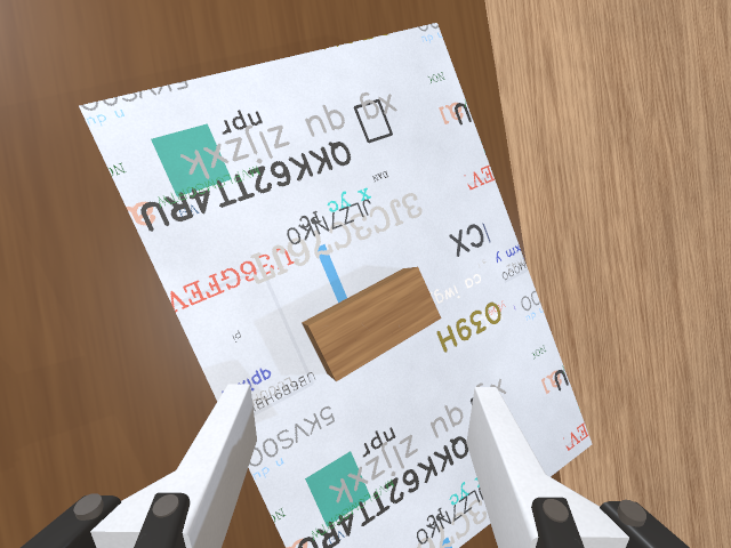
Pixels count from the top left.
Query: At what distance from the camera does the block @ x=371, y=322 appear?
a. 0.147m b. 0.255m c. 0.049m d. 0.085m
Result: a
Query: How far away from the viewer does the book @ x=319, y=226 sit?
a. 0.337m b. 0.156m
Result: b
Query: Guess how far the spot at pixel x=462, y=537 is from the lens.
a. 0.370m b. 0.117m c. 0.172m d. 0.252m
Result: c
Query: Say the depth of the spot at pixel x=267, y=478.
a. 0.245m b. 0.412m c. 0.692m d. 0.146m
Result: d
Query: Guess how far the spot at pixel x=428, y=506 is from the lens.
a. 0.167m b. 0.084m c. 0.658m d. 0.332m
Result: a
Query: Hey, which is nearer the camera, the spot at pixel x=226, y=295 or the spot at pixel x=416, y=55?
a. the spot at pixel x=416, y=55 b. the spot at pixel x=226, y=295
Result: b
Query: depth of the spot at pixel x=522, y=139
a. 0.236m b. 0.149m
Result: a
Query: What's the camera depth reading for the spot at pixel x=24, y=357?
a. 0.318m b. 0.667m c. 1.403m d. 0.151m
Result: d
